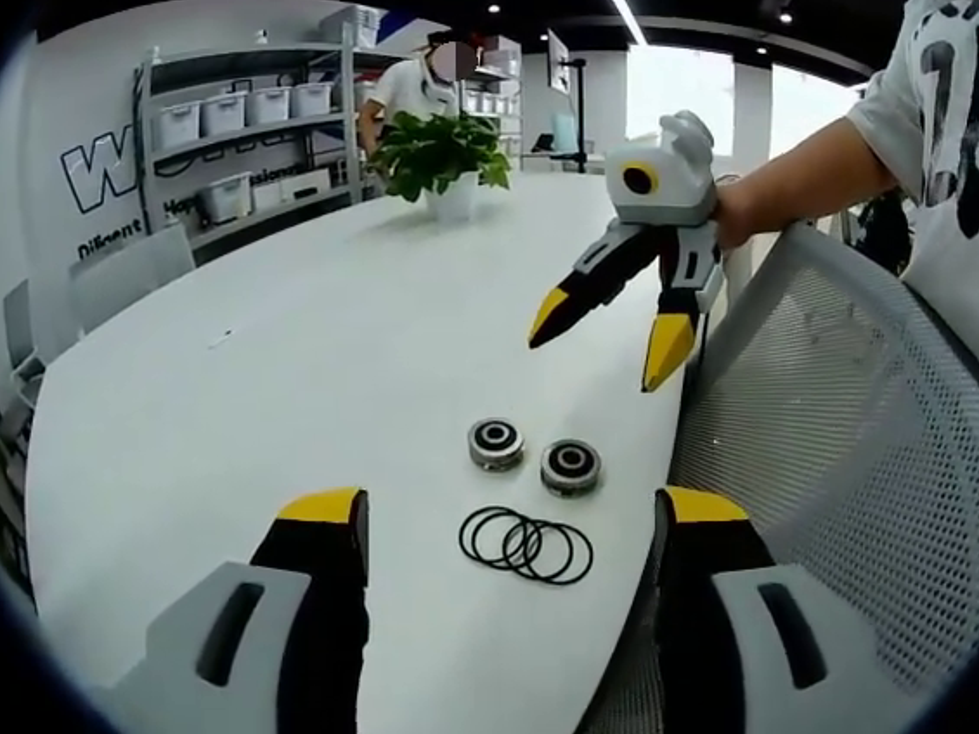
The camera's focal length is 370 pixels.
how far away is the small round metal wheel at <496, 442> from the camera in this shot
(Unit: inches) That's 10.0 in.
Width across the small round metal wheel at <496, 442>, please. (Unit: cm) Roughly 3.9 cm.
